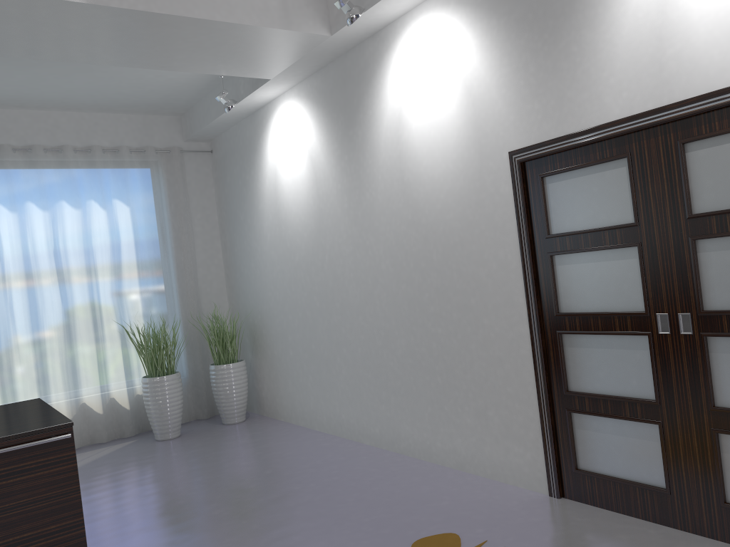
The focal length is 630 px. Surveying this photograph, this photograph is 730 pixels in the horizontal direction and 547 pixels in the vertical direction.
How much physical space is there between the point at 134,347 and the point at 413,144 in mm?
4067

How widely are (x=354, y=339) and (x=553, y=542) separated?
2.53 m

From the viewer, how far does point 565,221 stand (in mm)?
3519

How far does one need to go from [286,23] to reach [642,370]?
3215 millimetres

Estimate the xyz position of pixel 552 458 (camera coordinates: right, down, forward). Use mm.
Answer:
(1099, 1082, 3699)

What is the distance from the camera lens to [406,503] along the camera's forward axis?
3901mm

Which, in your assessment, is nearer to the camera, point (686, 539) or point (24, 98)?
point (686, 539)

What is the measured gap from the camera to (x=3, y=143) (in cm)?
630

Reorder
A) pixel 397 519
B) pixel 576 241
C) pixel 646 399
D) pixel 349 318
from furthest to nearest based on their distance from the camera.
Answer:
1. pixel 349 318
2. pixel 397 519
3. pixel 576 241
4. pixel 646 399

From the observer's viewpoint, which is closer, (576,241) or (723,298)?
(723,298)

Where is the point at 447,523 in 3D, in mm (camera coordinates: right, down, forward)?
(462, 1400, 3543)

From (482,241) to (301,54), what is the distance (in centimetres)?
216

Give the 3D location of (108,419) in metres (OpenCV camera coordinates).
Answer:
(-2.69, 1.53, 6.62)

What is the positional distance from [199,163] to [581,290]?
5.24 metres

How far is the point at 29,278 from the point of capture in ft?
20.6

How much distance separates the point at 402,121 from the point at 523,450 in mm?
2383

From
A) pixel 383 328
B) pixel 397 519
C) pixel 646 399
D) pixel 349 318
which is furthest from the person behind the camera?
pixel 349 318

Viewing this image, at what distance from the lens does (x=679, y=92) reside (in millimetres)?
2894

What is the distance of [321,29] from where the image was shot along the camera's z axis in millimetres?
4590

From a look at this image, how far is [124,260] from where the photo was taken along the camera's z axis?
6.85 meters

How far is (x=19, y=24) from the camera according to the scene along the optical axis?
3.85 metres

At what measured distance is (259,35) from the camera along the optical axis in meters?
4.46

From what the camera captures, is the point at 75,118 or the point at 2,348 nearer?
the point at 2,348
